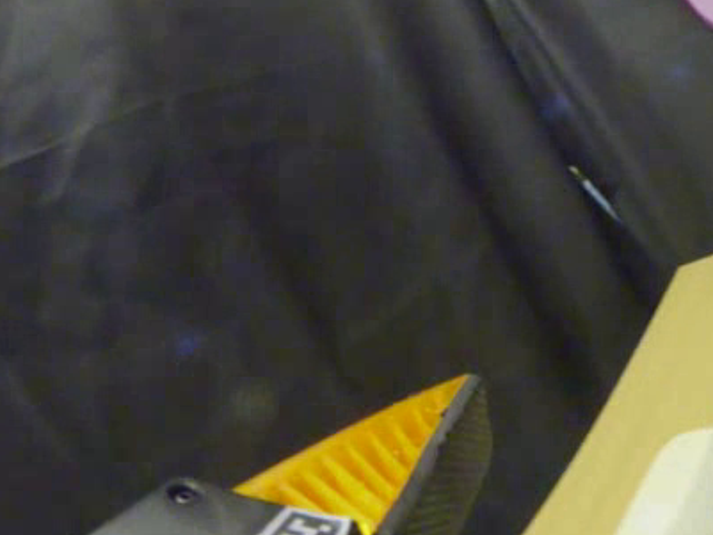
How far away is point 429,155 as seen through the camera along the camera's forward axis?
35.85 inches

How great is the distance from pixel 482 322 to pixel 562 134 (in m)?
0.47

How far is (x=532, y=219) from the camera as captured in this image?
0.97 metres

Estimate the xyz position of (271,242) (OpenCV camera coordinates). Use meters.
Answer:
(-0.118, -0.034, 0.798)

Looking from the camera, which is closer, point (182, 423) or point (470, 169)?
point (182, 423)

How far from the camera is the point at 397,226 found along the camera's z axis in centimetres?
87.5

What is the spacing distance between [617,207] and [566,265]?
21.2 cm

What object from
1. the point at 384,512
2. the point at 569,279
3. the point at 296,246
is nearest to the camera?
the point at 384,512

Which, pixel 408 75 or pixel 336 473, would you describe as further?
pixel 408 75

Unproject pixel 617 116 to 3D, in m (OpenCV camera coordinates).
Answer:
(0.484, -0.327, 0.979)

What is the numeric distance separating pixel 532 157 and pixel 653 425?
0.60 m

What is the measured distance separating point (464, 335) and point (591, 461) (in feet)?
1.12

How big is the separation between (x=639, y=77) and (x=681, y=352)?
603mm

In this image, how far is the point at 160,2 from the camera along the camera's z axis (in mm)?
768

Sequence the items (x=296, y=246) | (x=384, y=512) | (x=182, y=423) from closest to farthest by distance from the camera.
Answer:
1. (x=384, y=512)
2. (x=182, y=423)
3. (x=296, y=246)

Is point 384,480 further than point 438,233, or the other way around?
point 438,233

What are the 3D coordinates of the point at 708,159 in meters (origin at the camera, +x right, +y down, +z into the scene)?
(0.623, -0.216, 0.885)

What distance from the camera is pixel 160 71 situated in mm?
762

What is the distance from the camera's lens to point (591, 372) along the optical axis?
965 millimetres

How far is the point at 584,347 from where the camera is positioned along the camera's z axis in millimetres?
972

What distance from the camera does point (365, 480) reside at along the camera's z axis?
0.363 ft

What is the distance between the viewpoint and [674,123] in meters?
0.90

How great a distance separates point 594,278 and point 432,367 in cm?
36.5
